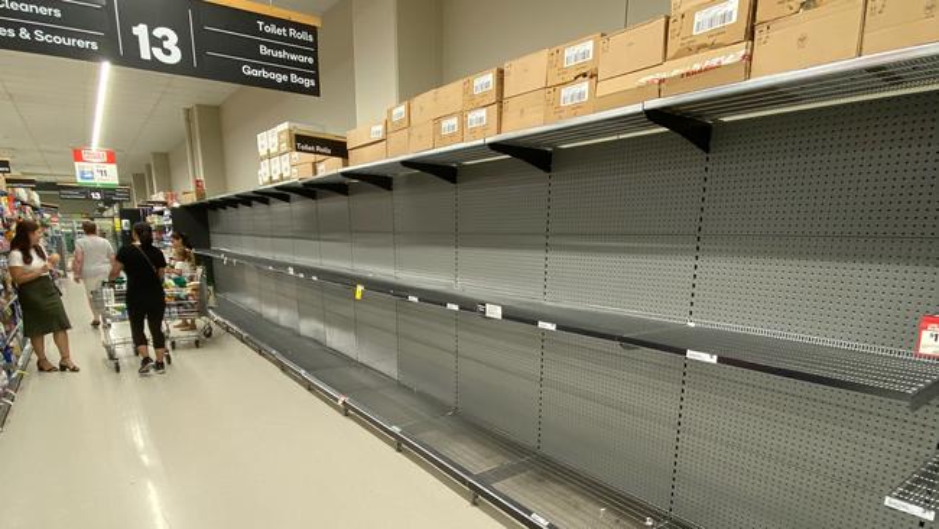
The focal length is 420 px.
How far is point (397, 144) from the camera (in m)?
2.963
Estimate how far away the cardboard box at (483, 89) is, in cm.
229.1
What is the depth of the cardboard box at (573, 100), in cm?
186.4
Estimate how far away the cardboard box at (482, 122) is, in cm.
230.3
